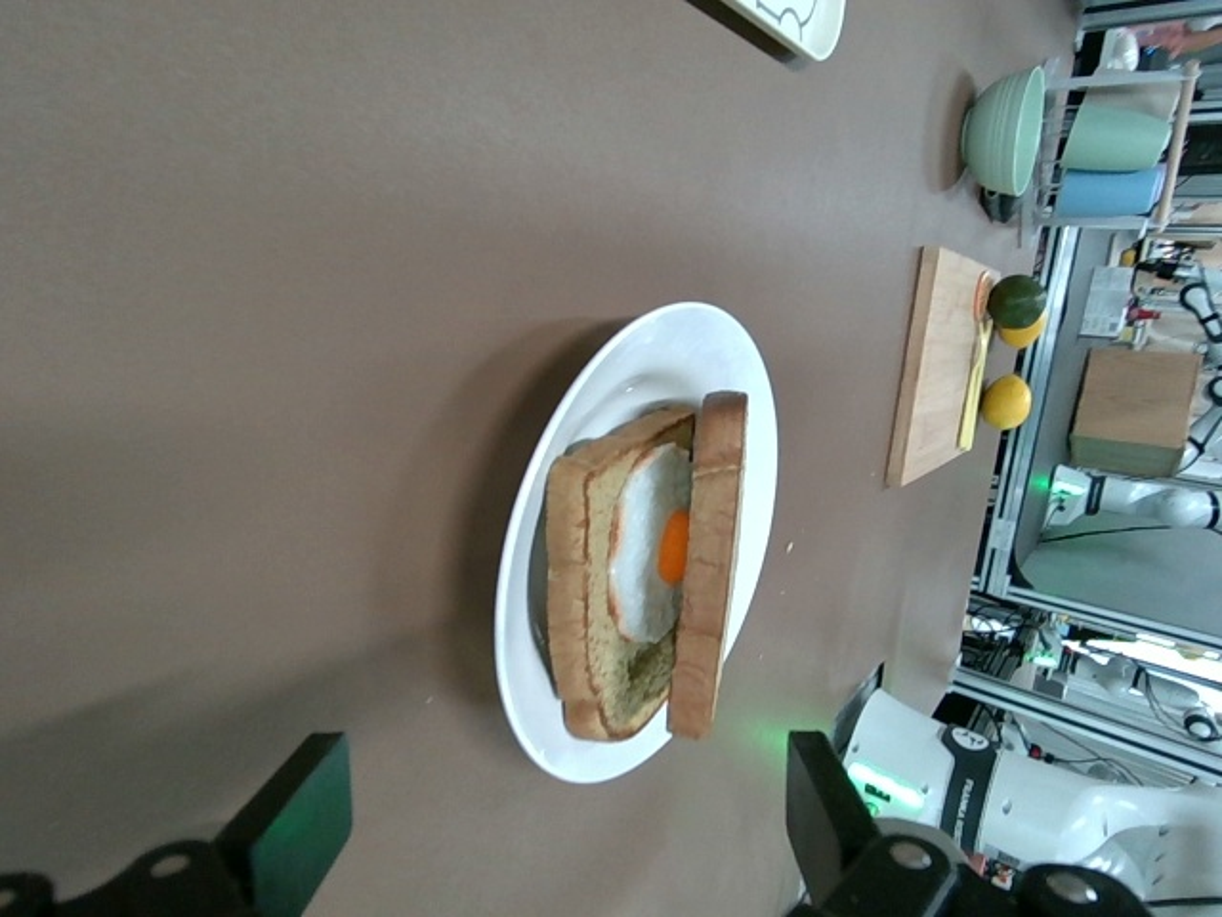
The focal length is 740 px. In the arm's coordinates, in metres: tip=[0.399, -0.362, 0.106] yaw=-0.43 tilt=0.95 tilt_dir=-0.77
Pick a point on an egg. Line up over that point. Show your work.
Egg: pixel (655, 543)
Going straight down, the gripper lands at: (299, 598)
Error right in the image ≈ 0.139 m
Error up in the image ≈ -0.028 m (measured in the arm's xy plane; from this camera angle, the point appears above the landing spot)
Image right, in the arm's axes = (cos(yaw), sin(yaw)) = (cos(-0.43), sin(-0.43)) = (0.909, -0.417)
Image up, in the arm's axes = (-sin(yaw), cos(yaw)) = (0.417, 0.909)
Move = error right × image right + error up × image up = 0.139 × (0.909, -0.417) + (-0.028) × (0.417, 0.909) = (0.115, -0.083) m
Target = tip + move = (0.399, -0.362) + (0.115, -0.083) = (0.514, -0.445) m
Distance to move = √(0.115² + (-0.083)²) = 0.142 m
Already lined up (within 0.02 m)? 0.142 ≥ 0.02, so no
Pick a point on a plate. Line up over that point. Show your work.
Plate: pixel (632, 411)
Going straight down, the gripper lands at: (299, 598)
Error right in the image ≈ 0.170 m
Error up in the image ≈ 0.018 m
Image right, in the arm's axes = (cos(yaw), sin(yaw)) = (cos(-0.43), sin(-0.43)) = (0.909, -0.417)
Image up, in the arm's axes = (-sin(yaw), cos(yaw)) = (0.417, 0.909)
Move = error right × image right + error up × image up = 0.170 × (0.909, -0.417) + 0.018 × (0.417, 0.909) = (0.162, -0.055) m
Target = tip + move = (0.399, -0.362) + (0.162, -0.055) = (0.561, -0.417) m
Distance to move = √(0.162² + (-0.055)²) = 0.171 m
Already lined up (within 0.02 m)? 0.171 ≥ 0.02, so no
